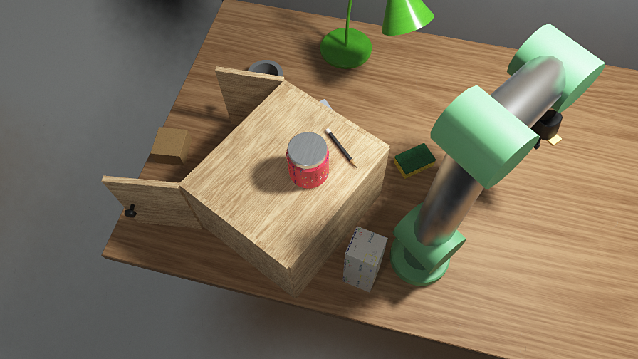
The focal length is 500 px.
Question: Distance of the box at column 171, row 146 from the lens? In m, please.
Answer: 1.33

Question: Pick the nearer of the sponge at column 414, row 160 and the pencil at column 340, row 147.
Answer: pencil

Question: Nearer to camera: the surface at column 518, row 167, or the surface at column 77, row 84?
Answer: surface at column 518, row 167

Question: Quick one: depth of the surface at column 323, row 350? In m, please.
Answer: 1.75

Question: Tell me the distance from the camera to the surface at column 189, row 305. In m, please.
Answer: 1.84

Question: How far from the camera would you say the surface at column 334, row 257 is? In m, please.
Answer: 1.23

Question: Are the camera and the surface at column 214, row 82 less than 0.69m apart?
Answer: no

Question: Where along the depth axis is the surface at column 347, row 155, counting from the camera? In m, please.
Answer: 1.08

